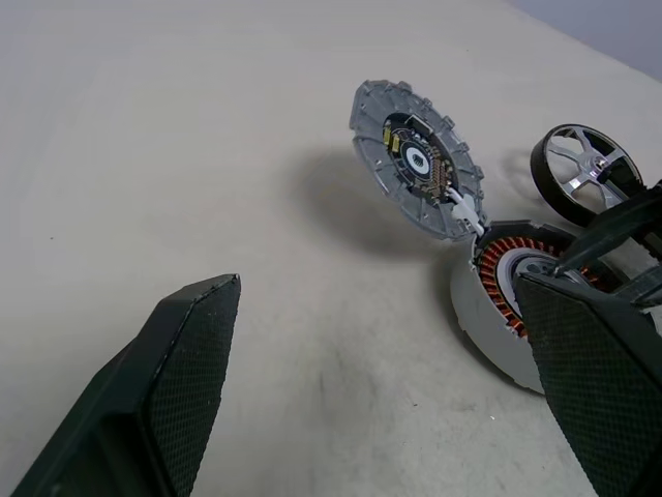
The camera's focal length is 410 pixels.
**From where this photo was taken, how far away is point 252,309? Answer in a sentence.**
The image puts point 252,309 at a depth of 14.3 centimeters.

**I want to know how far the lid at 415,162 is from the spoked rotor at 587,174. Answer in a sentence.**
The distance from the lid at 415,162 to the spoked rotor at 587,174 is 13.6 centimeters.

**Let me know the depth of the lid at 415,162. Answer in a sentence.**
The depth of the lid at 415,162 is 16.7 centimeters.

**Give me the difference in range between point 613,147 and point 353,304, the first being farther. Answer in a sentence.**
Along the depth axis, point 613,147 lies beyond point 353,304 by 8.5 centimeters.

**Would you say the spoked rotor at 587,174 lies more than 30 centimeters from where the camera is?**
Nope.

